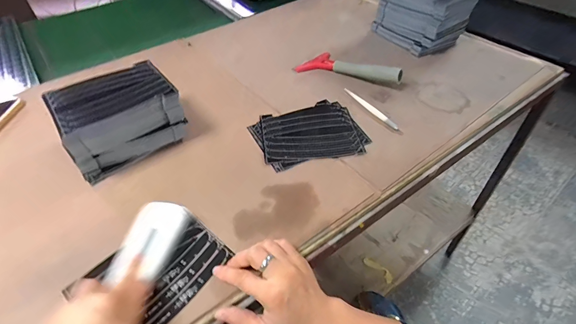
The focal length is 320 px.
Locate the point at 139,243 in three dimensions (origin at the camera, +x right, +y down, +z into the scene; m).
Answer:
(-0.170, 0.093, 0.371)

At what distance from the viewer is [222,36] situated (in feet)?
2.59

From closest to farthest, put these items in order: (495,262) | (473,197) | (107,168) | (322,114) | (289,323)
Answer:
(289,323) < (107,168) < (322,114) < (495,262) < (473,197)

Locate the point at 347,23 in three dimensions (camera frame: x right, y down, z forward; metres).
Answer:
(0.154, -0.357, 0.839)

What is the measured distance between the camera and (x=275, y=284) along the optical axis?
33.5 centimetres

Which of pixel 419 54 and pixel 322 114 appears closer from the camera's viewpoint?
pixel 322 114

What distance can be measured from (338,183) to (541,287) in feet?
3.40

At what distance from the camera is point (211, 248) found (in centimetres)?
40.0

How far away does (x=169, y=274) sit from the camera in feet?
1.23

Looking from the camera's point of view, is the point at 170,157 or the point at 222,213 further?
the point at 170,157

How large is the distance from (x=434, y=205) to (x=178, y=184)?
824 mm

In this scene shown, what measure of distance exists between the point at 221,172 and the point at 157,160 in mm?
110

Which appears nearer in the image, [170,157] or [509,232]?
[170,157]

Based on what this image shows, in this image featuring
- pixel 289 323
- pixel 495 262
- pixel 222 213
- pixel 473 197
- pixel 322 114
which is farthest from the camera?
pixel 473 197

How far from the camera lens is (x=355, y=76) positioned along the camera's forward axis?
0.65 metres

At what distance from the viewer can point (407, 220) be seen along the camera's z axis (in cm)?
97.9

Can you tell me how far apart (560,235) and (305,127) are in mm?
1176

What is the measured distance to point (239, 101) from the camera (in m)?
0.61

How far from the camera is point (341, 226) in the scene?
1.387 ft

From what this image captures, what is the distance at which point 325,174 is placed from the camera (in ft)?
1.57

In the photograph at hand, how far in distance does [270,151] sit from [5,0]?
72.63 inches

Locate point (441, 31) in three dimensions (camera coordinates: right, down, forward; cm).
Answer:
(30.6, -26.0, 64.7)

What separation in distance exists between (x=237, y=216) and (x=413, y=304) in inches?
34.63
